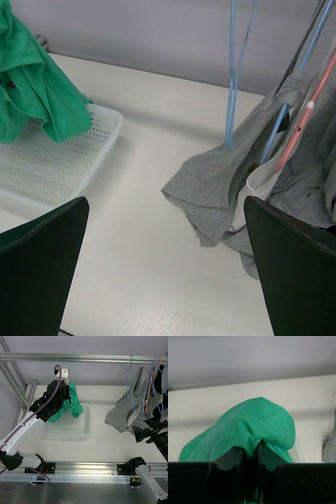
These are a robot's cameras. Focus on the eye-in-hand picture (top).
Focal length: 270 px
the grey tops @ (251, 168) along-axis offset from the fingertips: 7 inches
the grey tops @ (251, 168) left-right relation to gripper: Right
